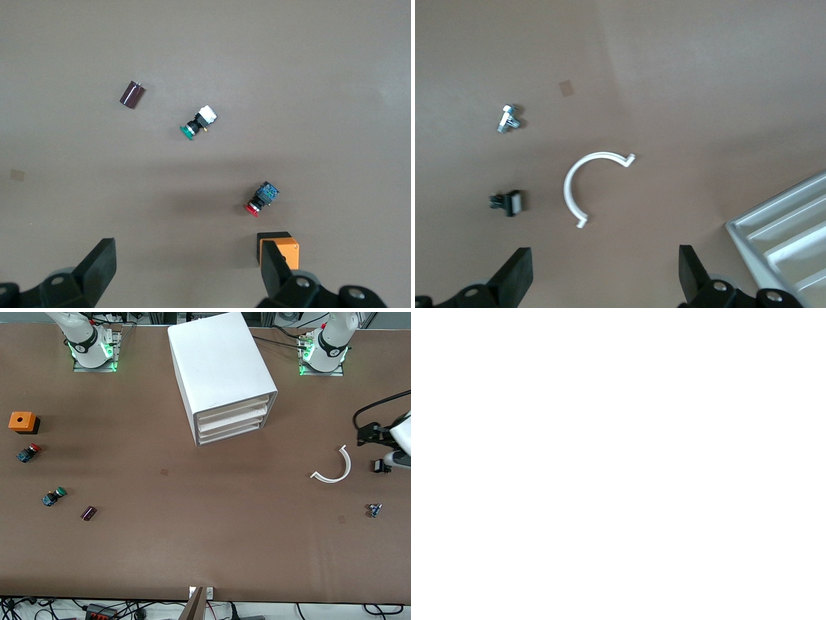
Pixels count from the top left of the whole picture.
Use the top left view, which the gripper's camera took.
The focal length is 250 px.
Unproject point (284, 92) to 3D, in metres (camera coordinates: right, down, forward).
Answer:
(0.171, -0.139, 0.546)

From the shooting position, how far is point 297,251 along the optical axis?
53.0 centimetres

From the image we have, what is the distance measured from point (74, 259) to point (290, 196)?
52.9 cm

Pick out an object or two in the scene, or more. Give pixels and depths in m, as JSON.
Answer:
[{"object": "green-capped button", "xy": [197, 124], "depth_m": 0.529}, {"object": "red-capped button", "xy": [260, 198], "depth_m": 0.551}]

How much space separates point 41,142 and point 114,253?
0.507 m

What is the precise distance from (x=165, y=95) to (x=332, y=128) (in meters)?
0.380

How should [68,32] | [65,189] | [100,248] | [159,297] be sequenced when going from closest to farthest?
1. [100,248]
2. [68,32]
3. [65,189]
4. [159,297]

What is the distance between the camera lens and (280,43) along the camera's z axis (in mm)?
532

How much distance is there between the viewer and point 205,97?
543 mm

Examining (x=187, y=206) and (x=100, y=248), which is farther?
(x=187, y=206)

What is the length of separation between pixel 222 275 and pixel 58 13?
68.4 centimetres

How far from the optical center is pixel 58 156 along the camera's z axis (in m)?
0.550

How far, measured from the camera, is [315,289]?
0.328 ft

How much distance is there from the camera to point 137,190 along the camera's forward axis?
56.5cm

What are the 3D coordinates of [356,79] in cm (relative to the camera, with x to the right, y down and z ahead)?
(33.3, -16.7, 54.7)

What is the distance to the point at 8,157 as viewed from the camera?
1.794 feet

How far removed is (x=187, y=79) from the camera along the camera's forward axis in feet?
1.759
